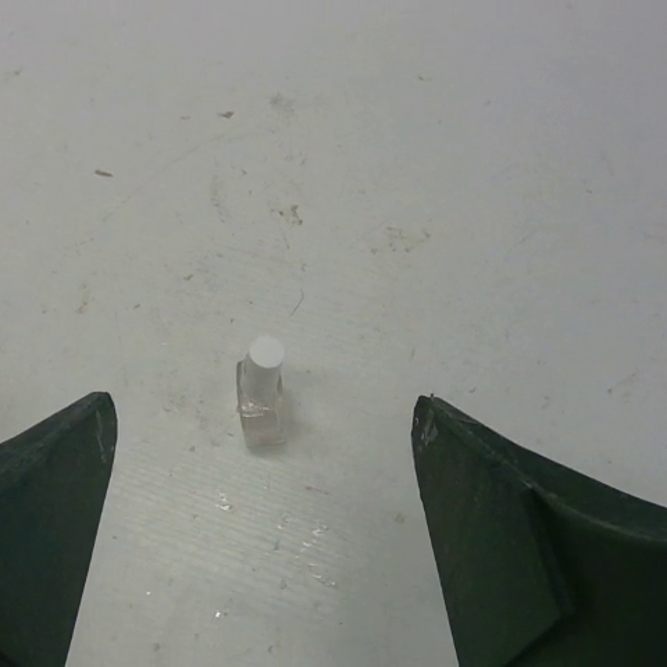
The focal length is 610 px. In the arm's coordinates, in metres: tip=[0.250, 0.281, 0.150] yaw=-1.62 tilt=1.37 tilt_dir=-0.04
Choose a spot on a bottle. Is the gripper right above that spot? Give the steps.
Bottle: pixel (260, 382)
Where the gripper would land: (277, 524)
Error right in the picture ~ -0.006 m
Error up in the picture ~ 0.048 m
Picture right, in the arm's axes = (cos(yaw), sin(yaw)) = (cos(-1.62), sin(-1.62)) = (-0.049, -0.999)
Picture up, in the arm's axes = (-sin(yaw), cos(yaw)) = (0.999, -0.049)
Move = error right * picture right + error up * picture up = -0.006 * (-0.049, -0.999) + 0.048 * (0.999, -0.049) = (0.048, 0.004) m
New position = tip + move = (0.250, 0.281) + (0.048, 0.004) = (0.298, 0.285) m
Distance to move = sqrt(0.048**2 + 0.004**2) = 0.048 m
Lined up (within 0.02 m)? 0.048 >= 0.02, so no
